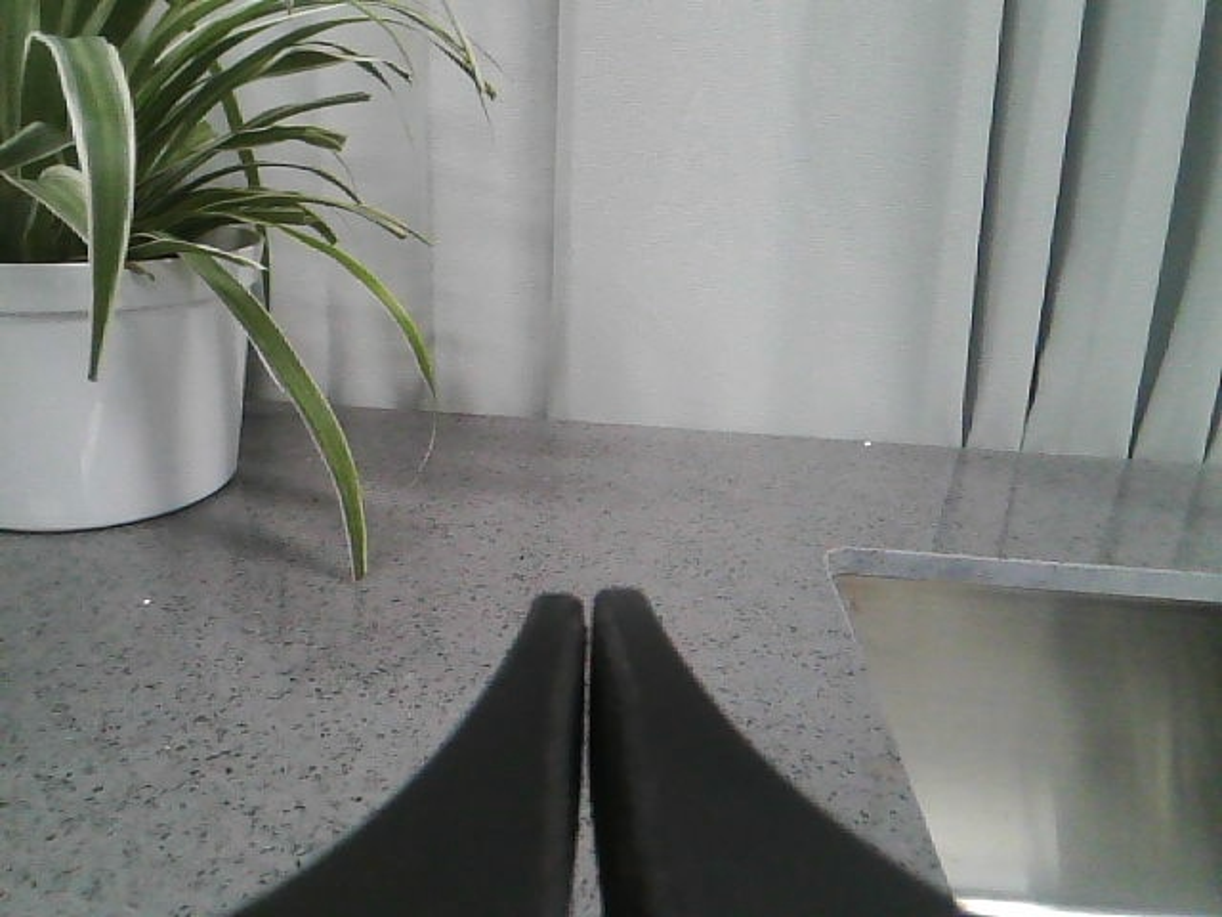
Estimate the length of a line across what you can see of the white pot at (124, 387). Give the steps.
True span ≈ 12.1 cm
Edges: (124, 279), (124, 524)
Span in pixels = 524 − 279 = 245 px
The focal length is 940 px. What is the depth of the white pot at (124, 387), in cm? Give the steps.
Depth = focal length × true span / span in pixels = 940 × 12.1 / 245 = 46.4 cm
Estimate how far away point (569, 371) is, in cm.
65.6
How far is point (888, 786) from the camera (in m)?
0.318
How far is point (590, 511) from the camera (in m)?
0.519
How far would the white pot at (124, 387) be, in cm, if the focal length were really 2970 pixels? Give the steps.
Depth = focal length × true span / span in pixels = 2970 × 12.1 / 245 = 146.7 cm
